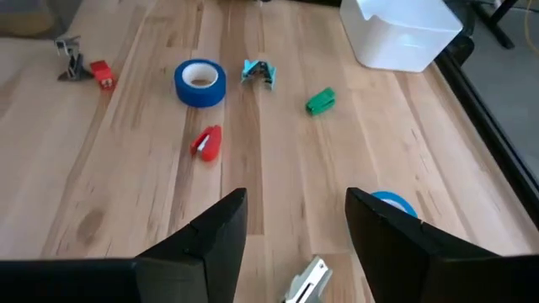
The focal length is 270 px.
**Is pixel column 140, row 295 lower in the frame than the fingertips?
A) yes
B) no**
A) yes

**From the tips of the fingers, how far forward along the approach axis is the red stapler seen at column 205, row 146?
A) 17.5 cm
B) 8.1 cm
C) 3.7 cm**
A) 17.5 cm

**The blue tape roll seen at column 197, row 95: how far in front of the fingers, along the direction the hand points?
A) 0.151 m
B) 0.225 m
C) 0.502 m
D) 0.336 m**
B) 0.225 m

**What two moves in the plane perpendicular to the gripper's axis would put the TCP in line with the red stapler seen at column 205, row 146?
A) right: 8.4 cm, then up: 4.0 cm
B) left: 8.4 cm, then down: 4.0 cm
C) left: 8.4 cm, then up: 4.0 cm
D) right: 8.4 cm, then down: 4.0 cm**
B) left: 8.4 cm, then down: 4.0 cm

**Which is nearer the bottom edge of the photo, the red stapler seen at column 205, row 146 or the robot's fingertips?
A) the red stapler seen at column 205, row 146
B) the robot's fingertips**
B) the robot's fingertips

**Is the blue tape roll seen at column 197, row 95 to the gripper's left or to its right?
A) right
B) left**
B) left

